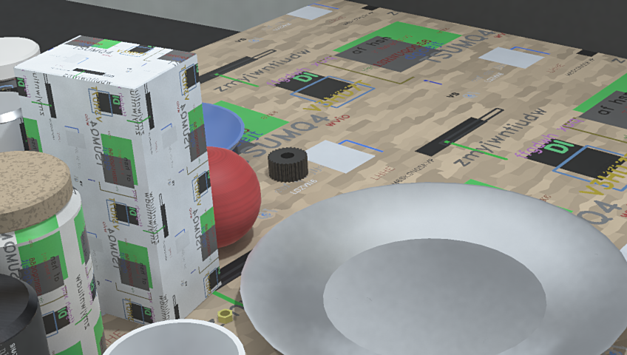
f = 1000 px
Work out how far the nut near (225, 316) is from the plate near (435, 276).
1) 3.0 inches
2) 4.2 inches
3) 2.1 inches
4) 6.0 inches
4
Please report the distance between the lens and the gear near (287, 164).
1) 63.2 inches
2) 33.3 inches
2
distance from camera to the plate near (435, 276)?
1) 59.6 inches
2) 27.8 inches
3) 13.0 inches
2
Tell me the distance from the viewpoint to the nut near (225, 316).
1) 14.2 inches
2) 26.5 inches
2
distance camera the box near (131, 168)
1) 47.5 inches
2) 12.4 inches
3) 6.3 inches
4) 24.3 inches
4
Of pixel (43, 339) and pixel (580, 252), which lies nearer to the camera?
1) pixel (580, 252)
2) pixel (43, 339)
2
